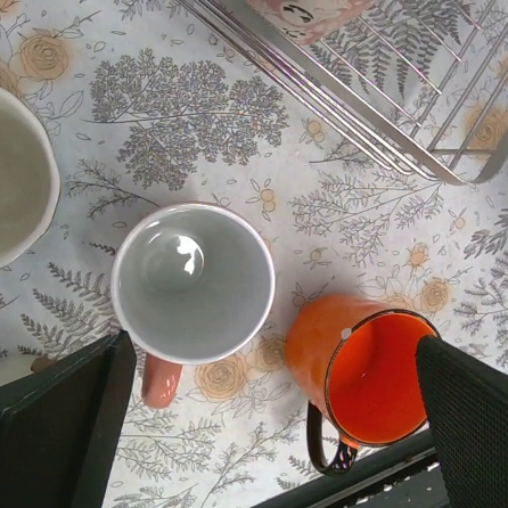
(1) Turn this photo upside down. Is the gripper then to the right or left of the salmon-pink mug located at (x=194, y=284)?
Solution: left
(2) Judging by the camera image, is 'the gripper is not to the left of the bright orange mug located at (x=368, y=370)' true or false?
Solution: false
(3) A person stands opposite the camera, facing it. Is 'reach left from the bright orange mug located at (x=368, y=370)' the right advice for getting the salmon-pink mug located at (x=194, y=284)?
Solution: no
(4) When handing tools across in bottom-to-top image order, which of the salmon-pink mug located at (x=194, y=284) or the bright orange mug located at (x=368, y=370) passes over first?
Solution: the bright orange mug
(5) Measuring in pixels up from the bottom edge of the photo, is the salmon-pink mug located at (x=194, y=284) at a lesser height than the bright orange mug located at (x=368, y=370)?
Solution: no
